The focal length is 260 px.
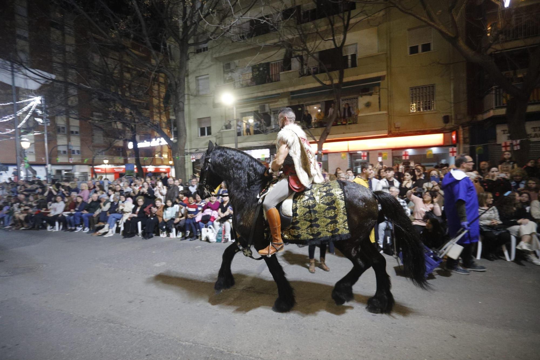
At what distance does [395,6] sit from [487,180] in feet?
21.1

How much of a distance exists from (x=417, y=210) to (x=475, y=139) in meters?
11.3

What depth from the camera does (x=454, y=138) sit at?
14.0 m

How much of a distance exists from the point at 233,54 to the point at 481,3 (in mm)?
15185

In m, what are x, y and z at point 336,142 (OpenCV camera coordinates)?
(4.39, -2.48, 17.20)

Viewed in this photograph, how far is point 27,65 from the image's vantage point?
13023 mm

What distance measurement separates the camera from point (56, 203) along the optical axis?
35.3ft

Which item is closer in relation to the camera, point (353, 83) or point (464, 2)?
point (464, 2)

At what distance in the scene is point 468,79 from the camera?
13781mm

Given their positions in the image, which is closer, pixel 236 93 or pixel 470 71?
pixel 470 71

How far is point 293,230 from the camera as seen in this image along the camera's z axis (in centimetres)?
349

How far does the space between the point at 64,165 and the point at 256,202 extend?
1559 inches

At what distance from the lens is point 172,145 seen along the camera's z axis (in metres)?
14.2

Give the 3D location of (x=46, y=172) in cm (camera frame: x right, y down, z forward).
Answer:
(-1869, -63, 2166)

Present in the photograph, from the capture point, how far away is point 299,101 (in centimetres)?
1831

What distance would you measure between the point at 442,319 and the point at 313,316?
1.56 metres

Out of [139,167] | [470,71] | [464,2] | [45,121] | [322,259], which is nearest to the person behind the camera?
[322,259]

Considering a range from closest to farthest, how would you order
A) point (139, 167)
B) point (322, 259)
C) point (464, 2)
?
1. point (322, 259)
2. point (464, 2)
3. point (139, 167)

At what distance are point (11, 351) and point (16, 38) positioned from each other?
17743 millimetres

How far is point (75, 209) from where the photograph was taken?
1050 centimetres

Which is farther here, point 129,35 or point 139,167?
point 139,167

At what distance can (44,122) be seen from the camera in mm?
19594

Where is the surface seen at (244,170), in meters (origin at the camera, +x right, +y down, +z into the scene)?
(-0.38, -0.13, 3.78)
